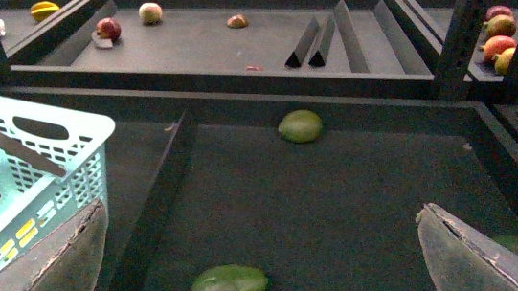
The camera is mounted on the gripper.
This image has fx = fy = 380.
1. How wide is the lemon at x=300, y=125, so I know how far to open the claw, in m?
Just about 0.088 meters.
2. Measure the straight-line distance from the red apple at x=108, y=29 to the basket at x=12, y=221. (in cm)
Straight line: 95.0 centimeters.
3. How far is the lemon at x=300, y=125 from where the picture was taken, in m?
Roughly 0.778 meters from the viewpoint.
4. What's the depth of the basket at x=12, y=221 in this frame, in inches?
About 14.7 inches.
